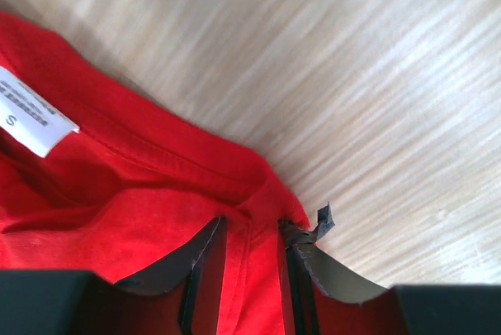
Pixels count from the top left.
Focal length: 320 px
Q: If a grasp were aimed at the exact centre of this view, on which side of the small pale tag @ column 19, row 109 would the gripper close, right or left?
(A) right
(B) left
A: A
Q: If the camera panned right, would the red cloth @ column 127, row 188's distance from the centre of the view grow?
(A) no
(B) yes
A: B
